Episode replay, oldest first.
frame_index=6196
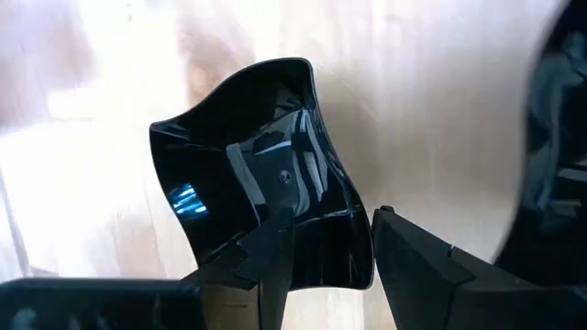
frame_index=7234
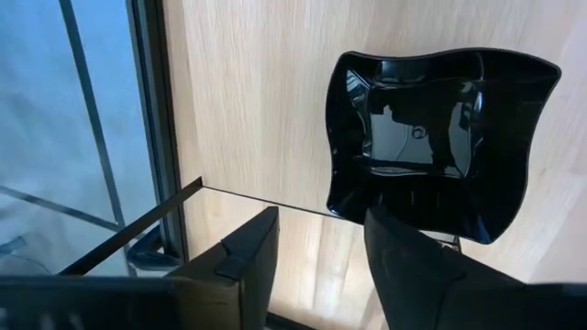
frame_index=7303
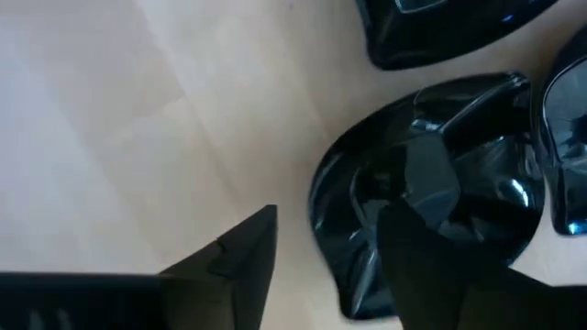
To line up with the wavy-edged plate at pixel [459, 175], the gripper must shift right.
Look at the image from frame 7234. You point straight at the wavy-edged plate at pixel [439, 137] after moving 7.8 cm right and 1.1 cm up.
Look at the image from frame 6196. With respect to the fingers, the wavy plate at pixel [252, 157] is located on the left.
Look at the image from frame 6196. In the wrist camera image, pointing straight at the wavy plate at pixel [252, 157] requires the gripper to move up.
